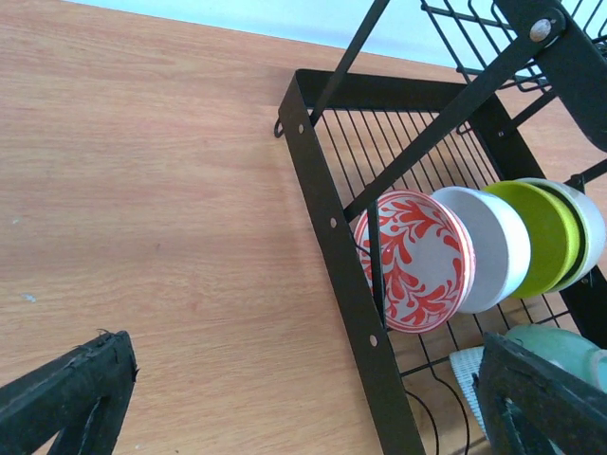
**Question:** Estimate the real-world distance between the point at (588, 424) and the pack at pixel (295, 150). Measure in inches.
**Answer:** No pack visible

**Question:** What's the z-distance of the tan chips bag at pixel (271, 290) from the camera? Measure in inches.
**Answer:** Not in the image

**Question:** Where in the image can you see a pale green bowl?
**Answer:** (565, 346)

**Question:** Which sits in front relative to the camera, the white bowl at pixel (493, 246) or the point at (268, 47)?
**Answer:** The white bowl at pixel (493, 246)

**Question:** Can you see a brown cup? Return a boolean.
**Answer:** False

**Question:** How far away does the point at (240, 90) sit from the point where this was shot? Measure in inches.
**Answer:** 15.9in

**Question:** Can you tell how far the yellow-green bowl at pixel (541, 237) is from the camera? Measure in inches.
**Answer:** 12.9in

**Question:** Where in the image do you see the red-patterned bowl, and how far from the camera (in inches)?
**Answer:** (417, 262), 13.3in

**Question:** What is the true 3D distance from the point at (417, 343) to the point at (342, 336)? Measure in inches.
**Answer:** 3.1in

